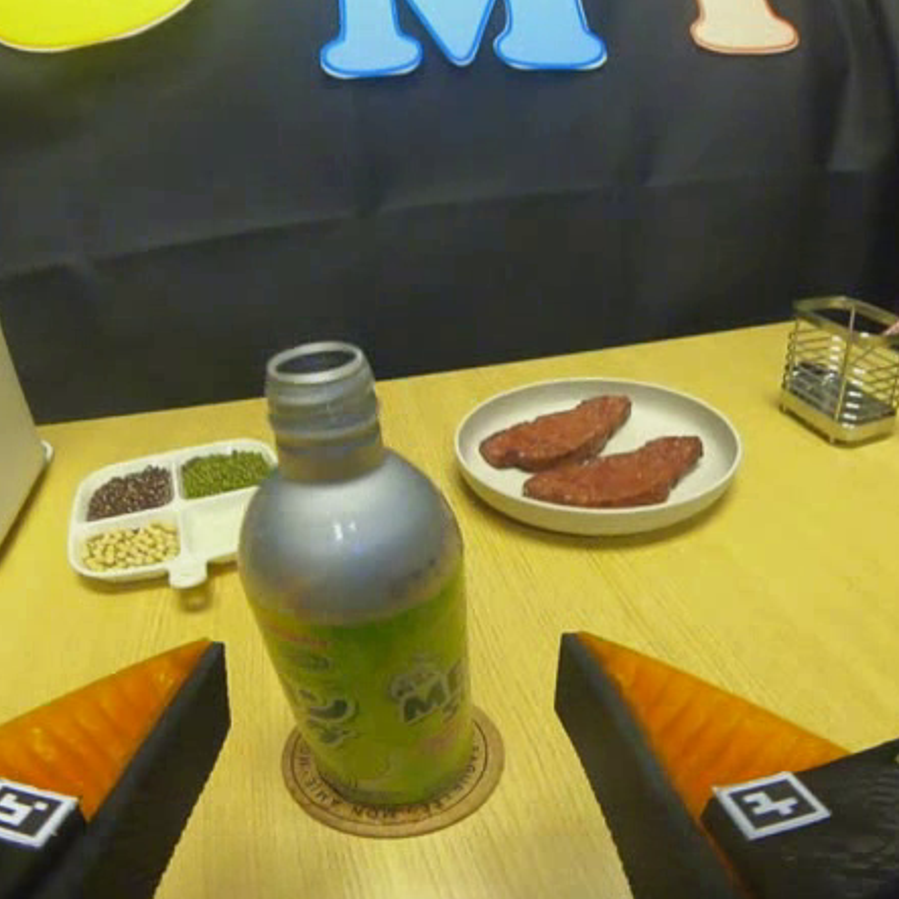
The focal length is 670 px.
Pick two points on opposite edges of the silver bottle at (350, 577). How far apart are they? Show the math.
Real size: about 5.5 cm
Endpoints: (245, 588), (463, 566)
Apparent size = sqrt((463 - 245)^2 + (588 - 566)^2) = 219 px
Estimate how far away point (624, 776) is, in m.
0.09
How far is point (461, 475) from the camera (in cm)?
45.7
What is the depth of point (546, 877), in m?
0.17
